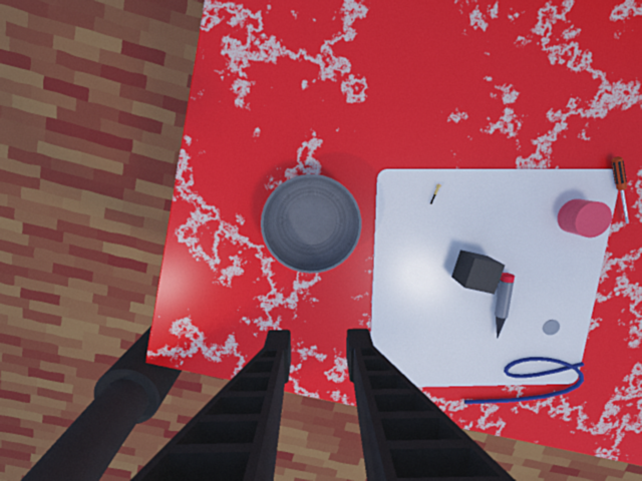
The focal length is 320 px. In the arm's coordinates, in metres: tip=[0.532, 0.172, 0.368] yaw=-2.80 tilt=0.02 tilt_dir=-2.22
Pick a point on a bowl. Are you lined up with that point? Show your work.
Bowl: pixel (311, 223)
Going straight down, the gripper lands at: (313, 222)
Offset right in the picture ≈ -0.003 m
Offset up in the picture ≈ -0.002 m
Picture right, in the arm's axes = (cos(yaw), sin(yaw)) = (cos(-2.80), sin(-2.80)) = (-0.942, -0.335)
Picture up, in the arm's axes = (-sin(yaw), cos(yaw)) = (0.335, -0.942)
Move = offset right × picture right + offset up × picture up = -0.003 × (-0.942, -0.335) + (-0.002) × (0.335, -0.942) = (0.002, 0.003) m
New position = tip + move = (0.532, 0.172) + (0.002, 0.003) = (0.534, 0.175) m
Length of the move = √(0.002² + 0.003²) = 0.004 m
Lined up (within 0.02 m)? 0.004 < 0.02, so yes
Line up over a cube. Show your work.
Cube: pixel (477, 272)
Going straight down, the gripper lands at: (313, 222)
Offset right in the picture ≈ 0.201 m
Offset up in the picture ≈ -0.059 m
Picture right, in the arm's axes = (cos(yaw), sin(yaw)) = (cos(-2.80), sin(-2.80)) = (-0.942, -0.335)
Picture up, in the arm's axes = (-sin(yaw), cos(yaw)) = (0.335, -0.942)
Move = offset right × picture right + offset up × picture up = 0.201 × (-0.942, -0.335) + (-0.059) × (0.335, -0.942) = (-0.209, -0.012) m
New position = tip + move = (0.532, 0.172) + (-0.209, -0.012) = (0.323, 0.160) m
Length of the move = √((-0.209)² + (-0.012)²) = 0.209 m
Already lined up (within 0.02 m)? 0.209 ≥ 0.02, so no
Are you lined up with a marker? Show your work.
Marker: pixel (504, 301)
Going straight down, the gripper lands at: (313, 222)
Offset right in the picture ≈ 0.254 m
Offset up in the picture ≈ -0.109 m
Picture right, in the arm's axes = (cos(yaw), sin(yaw)) = (cos(-2.80), sin(-2.80)) = (-0.942, -0.335)
Picture up, in the arm's axes = (-sin(yaw), cos(yaw)) = (0.335, -0.942)
Move = offset right × picture right + offset up × picture up = 0.254 × (-0.942, -0.335) + (-0.109) × (0.335, -0.942) = (-0.276, 0.018) m
New position = tip + move = (0.532, 0.172) + (-0.276, 0.018) = (0.256, 0.190) m
Length of the move = √((-0.276)² + 0.018²) = 0.277 m
Lined up (within 0.02 m)? 0.277 ≥ 0.02, so no
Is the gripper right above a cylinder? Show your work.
Cylinder: pixel (584, 217)
Going straight down, the gripper lands at: (313, 222)
Offset right in the picture ≈ 0.331 m
Offset up in the picture ≈ 0.005 m
Picture right, in the arm's axes = (cos(yaw), sin(yaw)) = (cos(-2.80), sin(-2.80)) = (-0.942, -0.335)
Picture up, in the arm's axes = (-sin(yaw), cos(yaw)) = (0.335, -0.942)
Move = offset right × picture right + offset up × picture up = 0.331 × (-0.942, -0.335) + 0.005 × (0.335, -0.942) = (-0.310, -0.116) m
New position = tip + move = (0.532, 0.172) + (-0.310, -0.116) = (0.222, 0.056) m
Length of the move = √((-0.310)² + (-0.116)²) = 0.331 m
Lined up (within 0.02 m)? 0.331 ≥ 0.02, so no
